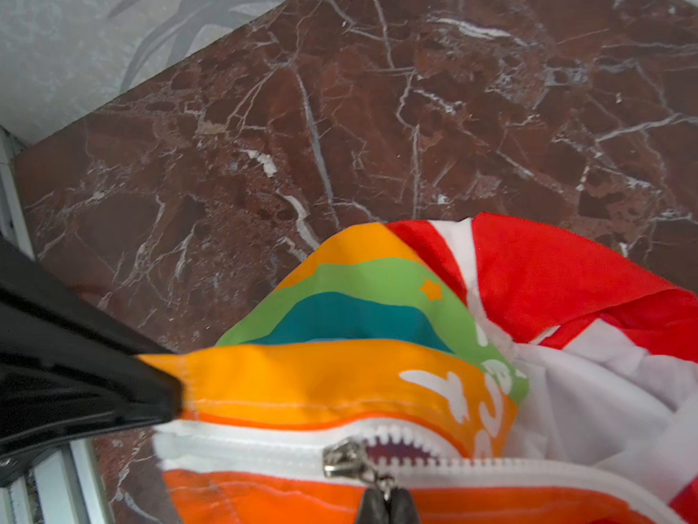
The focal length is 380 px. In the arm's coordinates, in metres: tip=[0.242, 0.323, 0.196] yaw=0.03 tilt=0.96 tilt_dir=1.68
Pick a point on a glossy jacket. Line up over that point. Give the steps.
Glossy jacket: at (324, 374)
Spot straight below the gripper: (409, 503)
Error right in the image ≈ -0.016 m
Error up in the image ≈ 0.031 m
Image right, in the arm's axes = (cos(yaw), sin(yaw)) = (cos(0.03), sin(0.03)) = (1.000, 0.030)
Image up, in the arm's axes = (-sin(yaw), cos(yaw)) = (-0.030, 1.000)
Move = error right * image right + error up * image up = -0.016 * (1.000, 0.030) + 0.031 * (-0.030, 1.000) = (-0.017, 0.031) m
Goal = tip + move = (0.242, 0.323) + (-0.017, 0.031) = (0.225, 0.354) m
Distance to move = sqrt((-0.017)^2 + 0.031^2) = 0.035 m
Already lined up (within 0.02 m)? 0.035 >= 0.02, so no
